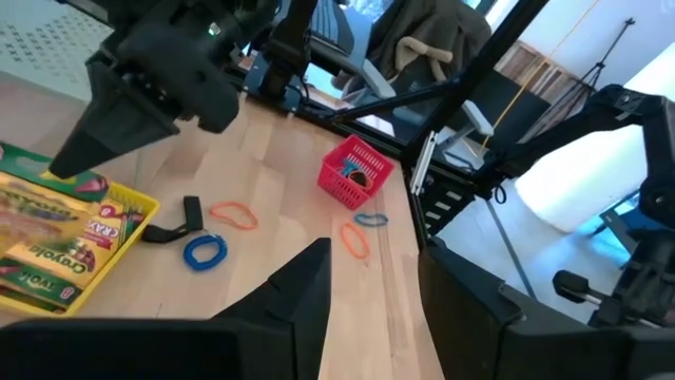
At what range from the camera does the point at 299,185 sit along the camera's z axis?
0.593m

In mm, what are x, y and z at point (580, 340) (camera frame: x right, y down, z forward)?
(30, 19, 43)

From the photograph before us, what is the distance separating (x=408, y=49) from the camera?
1.357 metres

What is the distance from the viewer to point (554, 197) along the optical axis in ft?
9.493

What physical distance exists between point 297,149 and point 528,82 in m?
3.082

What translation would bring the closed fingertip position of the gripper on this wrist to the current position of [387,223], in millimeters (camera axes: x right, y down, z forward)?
(78, 36, 530)

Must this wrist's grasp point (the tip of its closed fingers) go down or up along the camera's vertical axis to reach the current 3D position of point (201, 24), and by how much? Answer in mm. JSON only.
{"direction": "up", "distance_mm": 131}

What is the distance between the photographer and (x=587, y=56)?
283.3 centimetres

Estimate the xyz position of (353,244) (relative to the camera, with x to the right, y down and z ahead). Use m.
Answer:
(0.022, 0.083, 0.561)

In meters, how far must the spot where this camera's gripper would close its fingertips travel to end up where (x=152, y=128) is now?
0.177

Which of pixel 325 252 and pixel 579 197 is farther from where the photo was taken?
pixel 579 197

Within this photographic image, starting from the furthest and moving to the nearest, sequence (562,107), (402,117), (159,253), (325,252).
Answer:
1. (562,107)
2. (402,117)
3. (159,253)
4. (325,252)

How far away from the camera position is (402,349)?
1.538ft

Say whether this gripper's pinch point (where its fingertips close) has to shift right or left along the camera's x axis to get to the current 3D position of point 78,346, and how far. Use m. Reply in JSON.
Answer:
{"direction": "left", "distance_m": 0.038}

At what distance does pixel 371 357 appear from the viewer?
17.28 inches

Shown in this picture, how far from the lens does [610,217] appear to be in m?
3.025

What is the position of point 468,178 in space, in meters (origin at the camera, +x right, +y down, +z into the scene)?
(0.330, -0.038, 0.876)

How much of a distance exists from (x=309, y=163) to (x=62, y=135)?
368 mm

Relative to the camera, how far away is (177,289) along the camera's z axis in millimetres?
380

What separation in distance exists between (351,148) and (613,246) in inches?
139.56

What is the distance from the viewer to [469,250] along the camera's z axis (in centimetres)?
212.7

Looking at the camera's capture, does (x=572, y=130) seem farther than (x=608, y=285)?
No

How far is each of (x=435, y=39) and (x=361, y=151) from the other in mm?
932

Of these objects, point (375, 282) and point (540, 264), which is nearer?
point (375, 282)

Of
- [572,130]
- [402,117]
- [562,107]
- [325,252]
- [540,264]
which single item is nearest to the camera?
[325,252]

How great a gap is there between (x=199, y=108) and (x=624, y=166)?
3.242m

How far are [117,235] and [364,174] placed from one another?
0.422 metres
